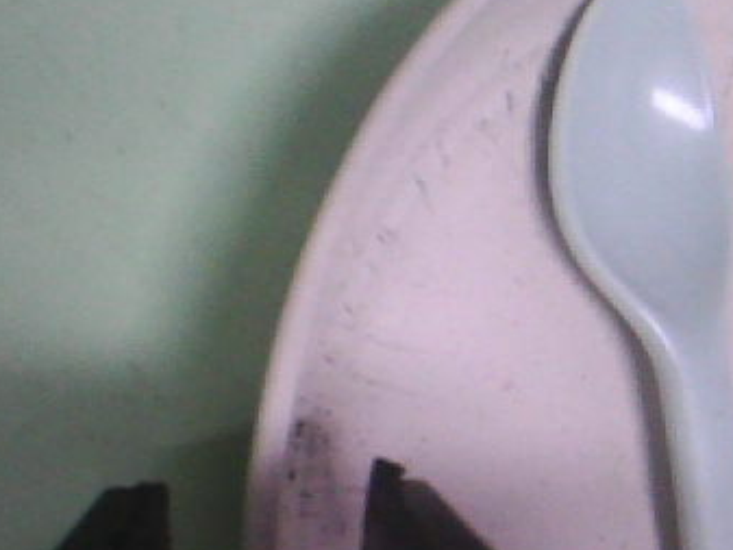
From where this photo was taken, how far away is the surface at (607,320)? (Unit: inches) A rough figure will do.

7

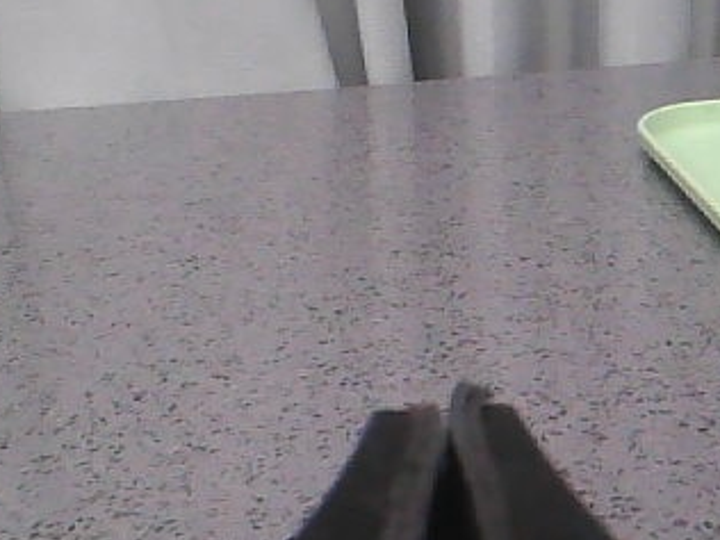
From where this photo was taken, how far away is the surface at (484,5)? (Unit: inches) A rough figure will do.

25

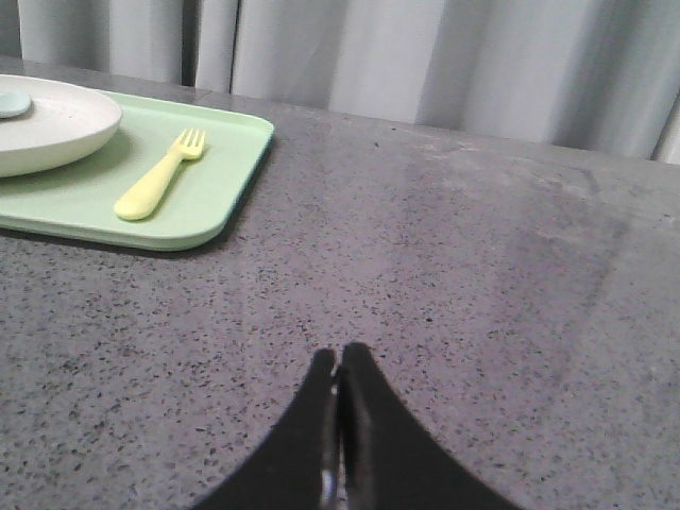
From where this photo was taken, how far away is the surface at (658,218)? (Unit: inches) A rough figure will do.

18

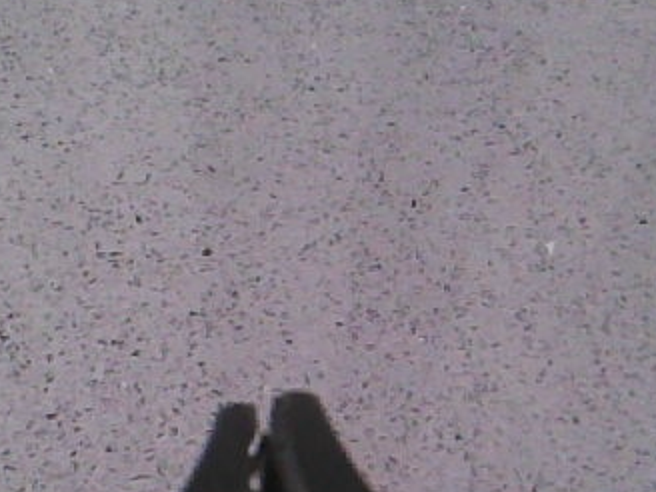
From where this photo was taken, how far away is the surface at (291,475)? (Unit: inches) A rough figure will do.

4

